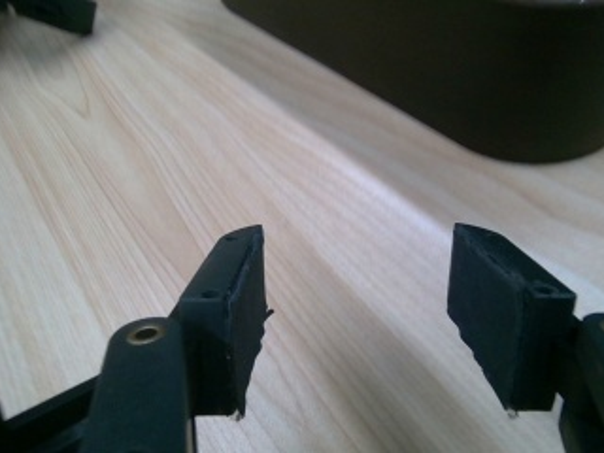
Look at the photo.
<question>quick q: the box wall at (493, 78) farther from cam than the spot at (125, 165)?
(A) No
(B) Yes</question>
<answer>(A)</answer>
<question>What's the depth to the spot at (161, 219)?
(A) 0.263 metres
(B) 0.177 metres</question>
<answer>(B)</answer>
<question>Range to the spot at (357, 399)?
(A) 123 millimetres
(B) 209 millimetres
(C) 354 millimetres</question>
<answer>(A)</answer>
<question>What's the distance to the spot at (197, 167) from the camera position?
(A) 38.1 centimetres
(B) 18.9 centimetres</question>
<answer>(B)</answer>
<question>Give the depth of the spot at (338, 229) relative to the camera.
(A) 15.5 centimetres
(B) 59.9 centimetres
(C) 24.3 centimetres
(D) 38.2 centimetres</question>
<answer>(A)</answer>
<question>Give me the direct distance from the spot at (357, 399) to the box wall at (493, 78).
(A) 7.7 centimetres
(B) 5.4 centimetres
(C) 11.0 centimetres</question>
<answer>(C)</answer>
